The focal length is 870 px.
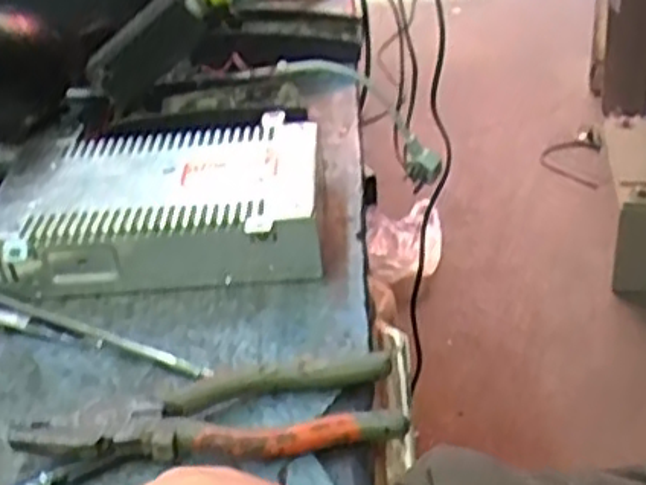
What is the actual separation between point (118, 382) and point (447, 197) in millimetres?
1630

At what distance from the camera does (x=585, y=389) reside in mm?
1504

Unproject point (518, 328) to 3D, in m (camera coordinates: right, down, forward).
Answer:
(0.365, 0.160, 1.624)

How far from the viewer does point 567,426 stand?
4.771ft

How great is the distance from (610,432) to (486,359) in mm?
239

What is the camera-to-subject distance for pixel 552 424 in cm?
145.1

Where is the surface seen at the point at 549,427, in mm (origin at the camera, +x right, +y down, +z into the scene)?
(375, 307, 1444)

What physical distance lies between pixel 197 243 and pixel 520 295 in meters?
1.30

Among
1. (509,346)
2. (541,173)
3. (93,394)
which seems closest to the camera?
(93,394)

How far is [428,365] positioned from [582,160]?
2.963ft

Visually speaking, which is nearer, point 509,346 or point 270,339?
point 270,339

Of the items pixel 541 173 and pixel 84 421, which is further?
pixel 541 173

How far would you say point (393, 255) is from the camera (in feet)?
5.96

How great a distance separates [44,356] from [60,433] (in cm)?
9.4

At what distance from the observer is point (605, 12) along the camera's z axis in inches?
83.26

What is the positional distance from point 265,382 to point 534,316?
1.27m

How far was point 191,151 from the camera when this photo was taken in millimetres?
593

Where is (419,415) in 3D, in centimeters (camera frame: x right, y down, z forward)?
(16.3, 29.1, 146.3)

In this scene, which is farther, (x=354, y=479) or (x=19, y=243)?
(x=19, y=243)

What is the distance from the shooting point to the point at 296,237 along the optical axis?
20.71 inches

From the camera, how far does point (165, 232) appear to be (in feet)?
1.72

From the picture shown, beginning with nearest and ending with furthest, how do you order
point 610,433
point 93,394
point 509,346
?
point 93,394, point 610,433, point 509,346

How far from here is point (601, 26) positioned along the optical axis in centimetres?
213.6
